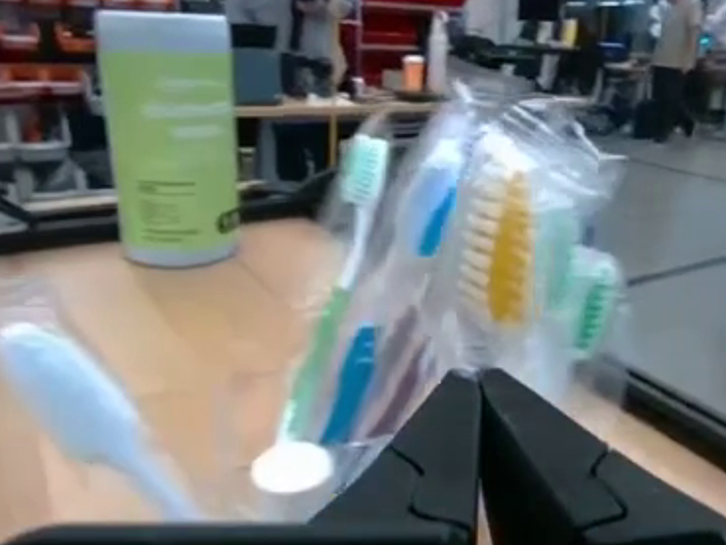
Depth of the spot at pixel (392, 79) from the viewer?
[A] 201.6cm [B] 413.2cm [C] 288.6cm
C
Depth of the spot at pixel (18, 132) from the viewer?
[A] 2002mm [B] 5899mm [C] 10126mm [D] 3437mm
A
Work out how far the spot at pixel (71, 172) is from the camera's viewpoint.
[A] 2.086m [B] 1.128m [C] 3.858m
A
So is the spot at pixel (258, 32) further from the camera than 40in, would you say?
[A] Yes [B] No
A
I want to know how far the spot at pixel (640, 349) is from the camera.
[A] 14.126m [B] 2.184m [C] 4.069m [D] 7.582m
B
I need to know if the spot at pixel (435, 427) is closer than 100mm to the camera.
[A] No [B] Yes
B
